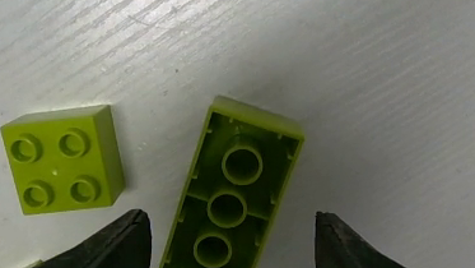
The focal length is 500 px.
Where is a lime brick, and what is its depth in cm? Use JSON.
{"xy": [61, 152], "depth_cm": 16.1}
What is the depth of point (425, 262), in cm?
19.5
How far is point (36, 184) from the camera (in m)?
0.164
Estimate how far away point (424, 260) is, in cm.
19.5
